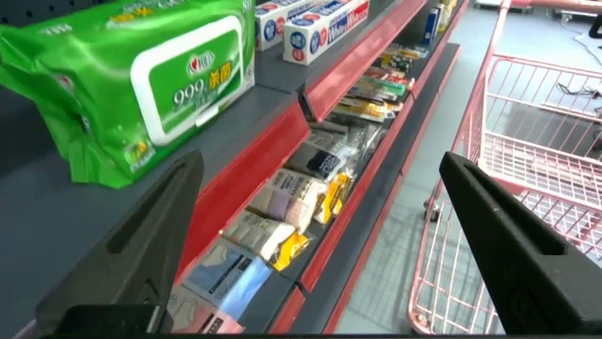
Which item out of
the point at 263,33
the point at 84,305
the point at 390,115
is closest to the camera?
the point at 84,305

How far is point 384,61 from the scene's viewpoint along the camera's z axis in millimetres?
1316

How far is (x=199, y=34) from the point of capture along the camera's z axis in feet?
0.785

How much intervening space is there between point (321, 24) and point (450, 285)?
1.096 m

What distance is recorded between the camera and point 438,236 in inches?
51.44

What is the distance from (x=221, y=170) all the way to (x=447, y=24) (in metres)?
1.685

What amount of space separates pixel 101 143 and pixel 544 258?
243mm

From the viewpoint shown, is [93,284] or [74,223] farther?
[74,223]

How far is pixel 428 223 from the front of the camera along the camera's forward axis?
1.288m

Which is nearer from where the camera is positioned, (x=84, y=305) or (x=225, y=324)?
(x=84, y=305)

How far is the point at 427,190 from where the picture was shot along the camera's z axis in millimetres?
1486

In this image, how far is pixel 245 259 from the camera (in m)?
0.615

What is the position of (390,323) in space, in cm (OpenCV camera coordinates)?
(30.5, 50.9, 106.0)

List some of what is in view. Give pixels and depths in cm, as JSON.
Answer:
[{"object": "wipes pack", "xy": [150, 76], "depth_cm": 21.5}]

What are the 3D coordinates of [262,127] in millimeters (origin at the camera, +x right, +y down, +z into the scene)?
(-36, -44, 293)

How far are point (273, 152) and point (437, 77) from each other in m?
1.873

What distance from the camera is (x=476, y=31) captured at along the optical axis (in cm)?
287.1

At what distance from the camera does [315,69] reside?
0.375 meters
